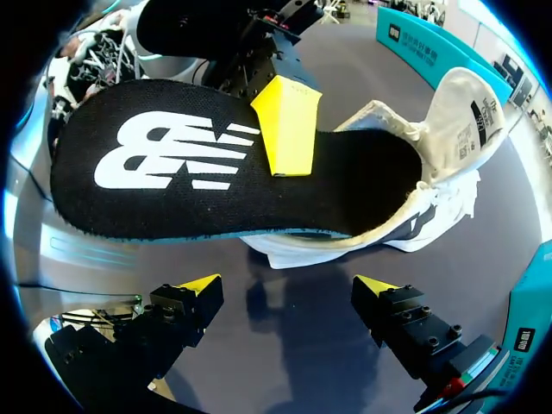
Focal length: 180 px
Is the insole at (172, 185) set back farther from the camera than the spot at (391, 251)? No.
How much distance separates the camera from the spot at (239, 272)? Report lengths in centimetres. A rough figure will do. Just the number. 20
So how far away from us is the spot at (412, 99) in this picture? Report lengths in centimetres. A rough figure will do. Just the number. 24
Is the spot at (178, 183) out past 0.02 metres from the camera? Yes.
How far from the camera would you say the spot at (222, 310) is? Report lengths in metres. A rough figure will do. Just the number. 0.19
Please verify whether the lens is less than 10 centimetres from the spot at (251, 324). No.
